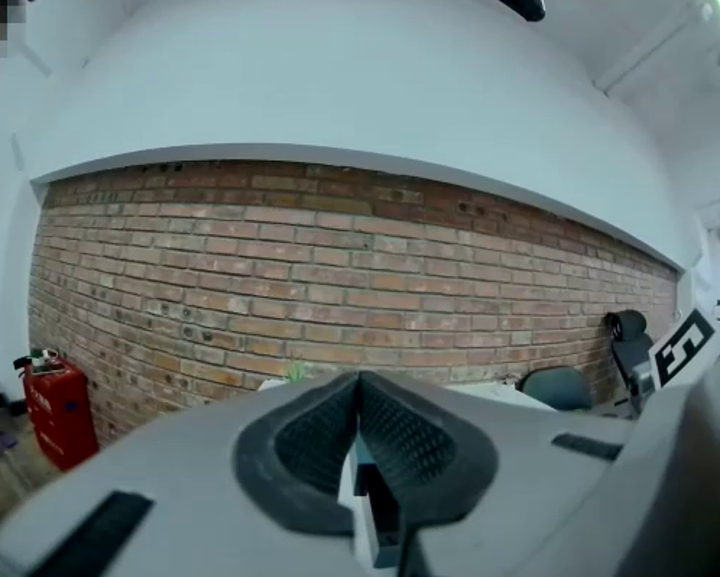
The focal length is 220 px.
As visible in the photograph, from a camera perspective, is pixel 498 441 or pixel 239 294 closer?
pixel 498 441

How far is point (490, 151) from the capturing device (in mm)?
563

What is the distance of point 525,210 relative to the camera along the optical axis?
73.1cm

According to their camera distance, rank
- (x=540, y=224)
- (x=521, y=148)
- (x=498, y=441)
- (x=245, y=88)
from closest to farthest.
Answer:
1. (x=498, y=441)
2. (x=245, y=88)
3. (x=521, y=148)
4. (x=540, y=224)

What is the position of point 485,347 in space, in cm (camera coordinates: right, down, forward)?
(43.1, 21.2, 69.4)

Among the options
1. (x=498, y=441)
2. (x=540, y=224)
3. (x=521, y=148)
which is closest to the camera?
(x=498, y=441)

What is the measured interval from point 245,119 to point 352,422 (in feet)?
2.475

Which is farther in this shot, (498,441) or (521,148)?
(521,148)

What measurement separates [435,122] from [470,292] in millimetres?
565

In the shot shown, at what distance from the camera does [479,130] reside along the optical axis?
0.560 m

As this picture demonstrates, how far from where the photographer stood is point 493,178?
0.564 m

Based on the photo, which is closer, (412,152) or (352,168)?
(412,152)

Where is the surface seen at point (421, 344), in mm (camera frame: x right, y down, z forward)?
(192, 179, 669)

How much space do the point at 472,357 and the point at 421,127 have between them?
75.6cm

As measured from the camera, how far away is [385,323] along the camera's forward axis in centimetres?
65.9

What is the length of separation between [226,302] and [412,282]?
1.908 feet

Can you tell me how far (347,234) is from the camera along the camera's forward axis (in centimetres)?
65.3

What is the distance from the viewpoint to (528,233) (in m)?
0.730

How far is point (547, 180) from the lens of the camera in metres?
0.591

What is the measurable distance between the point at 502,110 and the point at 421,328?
86.0 cm

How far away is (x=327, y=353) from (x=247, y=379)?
0.263 meters

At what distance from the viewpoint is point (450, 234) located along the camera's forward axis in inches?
27.15

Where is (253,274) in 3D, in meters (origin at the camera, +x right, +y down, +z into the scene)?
(-0.322, -0.040, 0.620)
